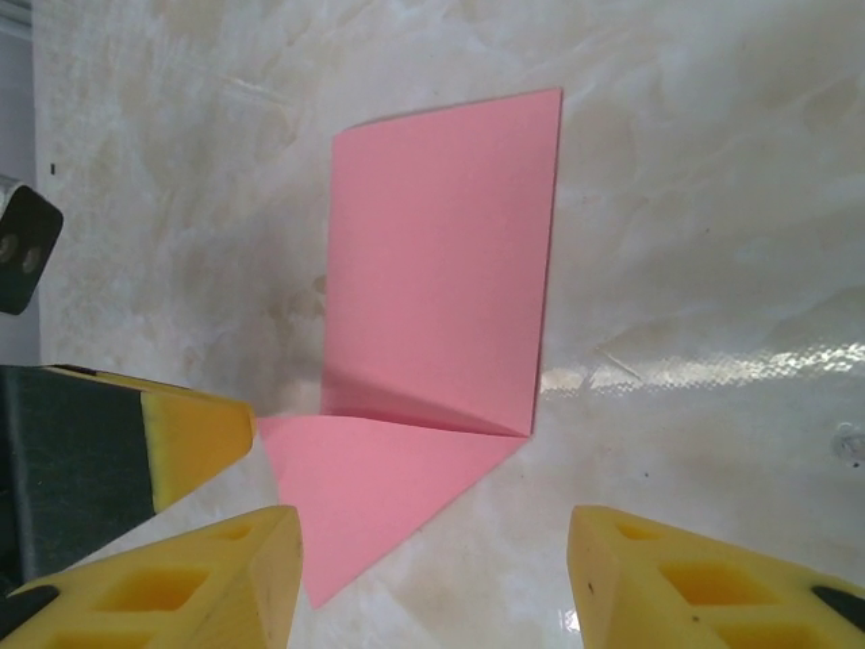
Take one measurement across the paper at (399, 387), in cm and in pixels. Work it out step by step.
Physical size ≈ 15.3 cm
Endpoints: (384, 553), (424, 114)
Size in pixels = √((424 - 384)² + (553 - 114)²) = 441 px
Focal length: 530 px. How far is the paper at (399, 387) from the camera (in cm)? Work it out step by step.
Depth = focal length × physical size / size in pixels = 530 × 15.3 / 441 = 18.4 cm
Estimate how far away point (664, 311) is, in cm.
12.6
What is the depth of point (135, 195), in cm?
35.9
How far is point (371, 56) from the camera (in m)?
0.20
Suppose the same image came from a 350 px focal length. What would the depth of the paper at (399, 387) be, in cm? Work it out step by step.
Depth = focal length × physical size / size in pixels = 350 × 15.3 / 441 = 12.1 cm
